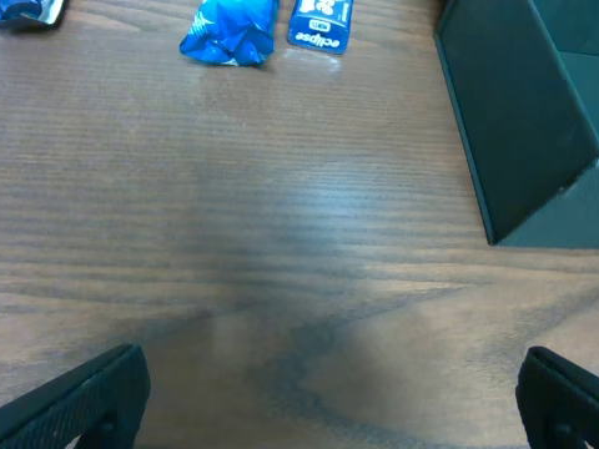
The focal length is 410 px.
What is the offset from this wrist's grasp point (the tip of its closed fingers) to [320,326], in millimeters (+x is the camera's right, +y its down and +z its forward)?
(3, 13, 91)

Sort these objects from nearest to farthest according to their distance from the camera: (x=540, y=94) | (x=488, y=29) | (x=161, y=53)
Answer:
(x=540, y=94) < (x=488, y=29) < (x=161, y=53)

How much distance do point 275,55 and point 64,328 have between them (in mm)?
199

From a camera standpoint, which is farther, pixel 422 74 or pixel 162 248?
pixel 422 74

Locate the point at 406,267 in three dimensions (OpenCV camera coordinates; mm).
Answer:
(55, 22, 205)

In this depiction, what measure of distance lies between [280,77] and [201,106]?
54 millimetres

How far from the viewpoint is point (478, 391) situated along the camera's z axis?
0.180m

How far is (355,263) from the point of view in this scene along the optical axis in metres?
0.203

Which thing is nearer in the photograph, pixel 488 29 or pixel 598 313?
pixel 598 313

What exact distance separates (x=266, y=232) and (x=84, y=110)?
12.3cm

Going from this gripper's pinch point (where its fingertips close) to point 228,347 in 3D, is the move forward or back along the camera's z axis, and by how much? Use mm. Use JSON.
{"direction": "forward", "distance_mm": 83}

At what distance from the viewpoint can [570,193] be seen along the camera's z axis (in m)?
0.165

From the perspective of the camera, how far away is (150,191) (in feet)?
0.690

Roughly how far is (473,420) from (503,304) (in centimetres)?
6.1

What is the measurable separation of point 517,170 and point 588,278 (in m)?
0.079

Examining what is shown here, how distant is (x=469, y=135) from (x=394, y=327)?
0.435 feet

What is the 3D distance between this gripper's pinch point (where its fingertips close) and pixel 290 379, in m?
0.086

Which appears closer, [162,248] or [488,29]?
[162,248]

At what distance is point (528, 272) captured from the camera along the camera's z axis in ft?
0.695

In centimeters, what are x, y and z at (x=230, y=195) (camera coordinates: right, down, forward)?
(-3.6, -1.5, 21.4)

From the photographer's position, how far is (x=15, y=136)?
21.7 centimetres

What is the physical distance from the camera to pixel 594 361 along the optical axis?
0.192m

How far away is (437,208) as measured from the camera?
0.225m

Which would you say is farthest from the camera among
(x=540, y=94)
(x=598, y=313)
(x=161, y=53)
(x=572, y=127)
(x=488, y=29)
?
(x=161, y=53)

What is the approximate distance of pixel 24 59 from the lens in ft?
0.795

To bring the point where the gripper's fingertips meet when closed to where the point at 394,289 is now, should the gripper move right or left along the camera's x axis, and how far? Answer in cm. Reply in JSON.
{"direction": "right", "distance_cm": 4.1}

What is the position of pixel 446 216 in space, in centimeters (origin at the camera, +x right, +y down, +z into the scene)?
(8.3, -0.5, 22.3)
